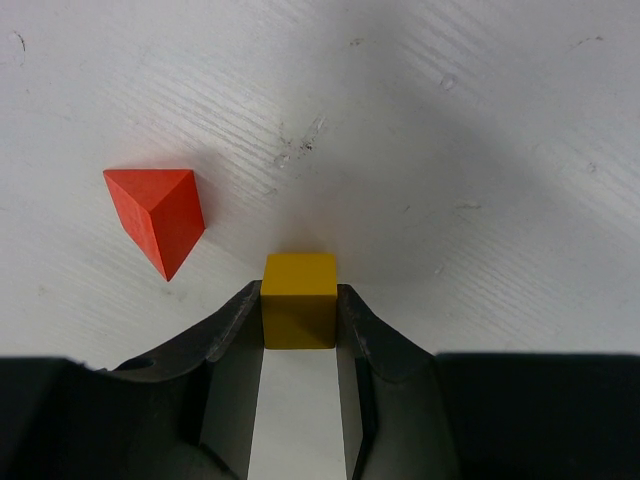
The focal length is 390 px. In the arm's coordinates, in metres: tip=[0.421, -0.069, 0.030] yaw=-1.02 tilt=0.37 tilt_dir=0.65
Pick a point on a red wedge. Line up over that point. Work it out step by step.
Red wedge: at (155, 218)
Going straight down, the gripper lands at: (301, 291)
Gap right in the image ≈ -0.040 m
Gap up in the image ≈ 0.040 m
Image right, in the arm's axes = (cos(yaw), sin(yaw)) = (cos(-1.02), sin(-1.02)) = (0.523, -0.852)
Image up, in the arm's axes = (-sin(yaw), cos(yaw)) = (0.852, 0.523)
Move = gap right × image right + gap up × image up = -0.040 × (0.523, -0.852) + 0.040 × (0.852, 0.523) = (0.013, 0.055) m
Goal = tip + move = (0.421, -0.069) + (0.013, 0.055) = (0.434, -0.014) m
Length of the move = √(0.013² + 0.055²) = 0.057 m
Lined up before the move (within 0.02 m)? 0.057 ≥ 0.02, so no
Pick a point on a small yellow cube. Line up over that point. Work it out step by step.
Small yellow cube: at (299, 300)
Going straight down, the gripper lands at: (301, 291)
Gap right in the image ≈ 0.002 m
Gap up in the image ≈ 0.011 m, after correcting for the viewing angle (in raw pixels, the point is below the landing spot)
Image right, in the arm's axes = (cos(yaw), sin(yaw)) = (cos(-1.02), sin(-1.02)) = (0.523, -0.852)
Image up, in the arm's axes = (-sin(yaw), cos(yaw)) = (0.852, 0.523)
Move = gap right × image right + gap up × image up = 0.002 × (0.523, -0.852) + 0.011 × (0.852, 0.523) = (0.010, 0.004) m
Goal = tip + move = (0.421, -0.069) + (0.010, 0.004) = (0.431, -0.065) m
Length of the move = √(0.010² + 0.004²) = 0.011 m
Lined up before the move (within 0.02 m)? 0.011 < 0.02, so yes
